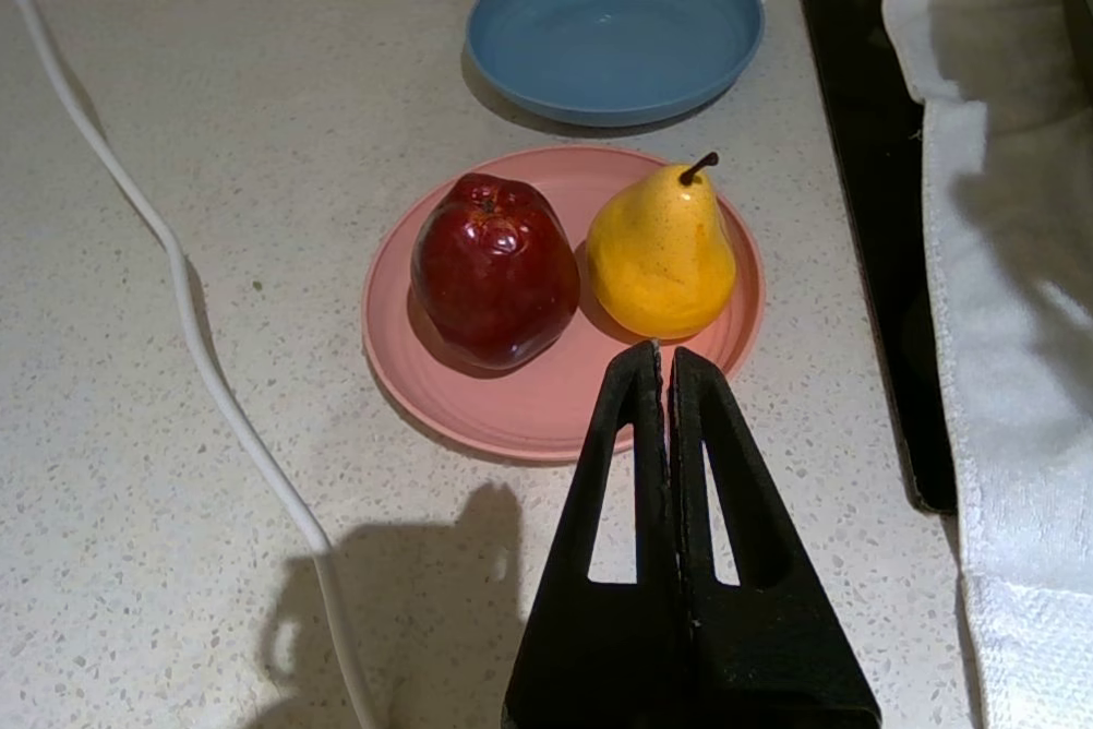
<question>If I poke the left side of the dark red apple, as seen in the image, does it move closer to the yellow pear?</question>
<answer>yes</answer>
<question>If you widened the canvas to add room next to the dark red apple on the side away from the yellow pear, which edge would you extend, right or left?</question>
<answer>left</answer>
